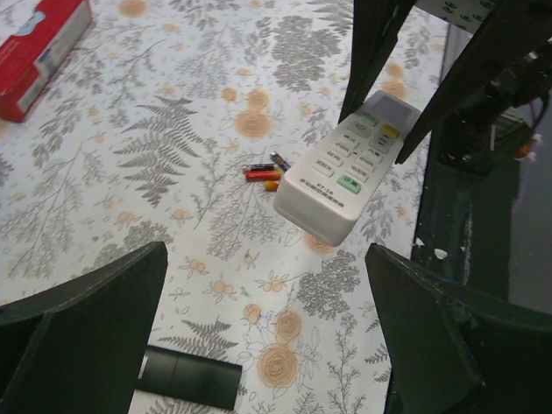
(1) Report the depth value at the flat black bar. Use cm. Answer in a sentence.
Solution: The flat black bar sits about 31 centimeters away.
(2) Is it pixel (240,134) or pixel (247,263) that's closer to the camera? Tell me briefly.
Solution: Pixel (247,263).
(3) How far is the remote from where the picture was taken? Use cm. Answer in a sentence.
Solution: The depth is 16 centimeters.
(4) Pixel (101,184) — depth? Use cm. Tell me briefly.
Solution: Around 39 centimeters.
